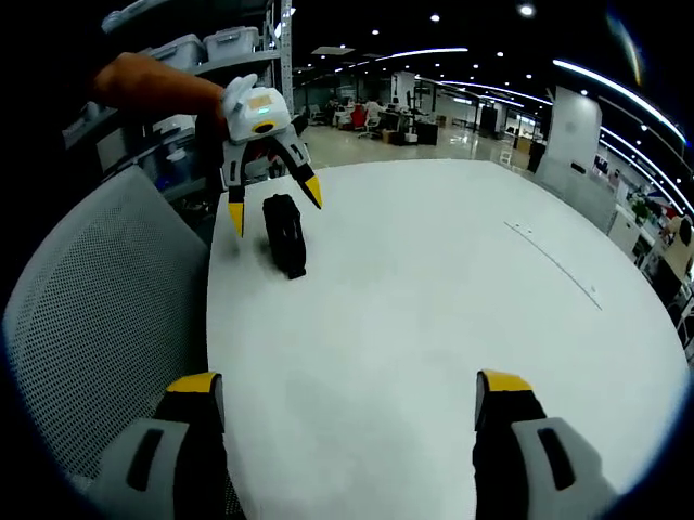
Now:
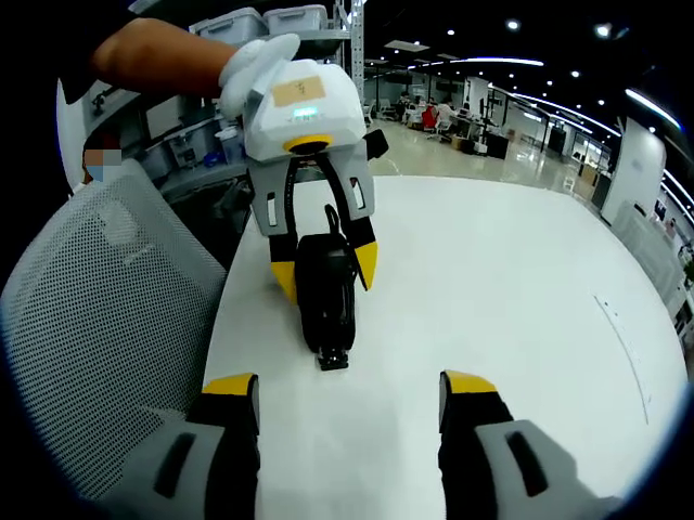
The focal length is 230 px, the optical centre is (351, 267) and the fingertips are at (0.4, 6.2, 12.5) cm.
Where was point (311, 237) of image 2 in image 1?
[270, 199]
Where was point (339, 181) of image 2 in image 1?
[285, 148]
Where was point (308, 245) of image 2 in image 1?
[269, 203]
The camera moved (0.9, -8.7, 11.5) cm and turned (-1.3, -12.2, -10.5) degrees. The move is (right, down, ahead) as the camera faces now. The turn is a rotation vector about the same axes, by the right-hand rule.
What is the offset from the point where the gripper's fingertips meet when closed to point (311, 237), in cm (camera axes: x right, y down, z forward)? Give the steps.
In image 1: (270, 199)
Lens distortion: too large to triangulate
Depth ≈ 18.5 cm
Right of the camera = (x - centre x) * depth / focal length = (311 - 351) * 18.5 / 230 = -3.2 cm
Down from the camera = (y - centre y) * depth / focal length = (237 - 267) * 18.5 / 230 = -2.4 cm
Offset = (right, down, depth) - fingertips = (-3.2, -2.4, 18.5) - (0.4, 6.2, 12.5) = (-3.6, -8.6, 6.0) cm
Between the fingers? no
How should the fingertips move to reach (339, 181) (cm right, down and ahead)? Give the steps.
In image 1: (285, 148)
Lens distortion: too large to triangulate
Depth ≈ 16.8 cm
Right of the camera ≈ -0.9 cm
Down from the camera ≈ -6.7 cm
Offset = (right, down, depth) - fingertips = (-0.9, -6.7, 16.8) - (0.4, 6.2, 12.5) = (-1.3, -12.9, 4.3) cm
Between the fingers? no
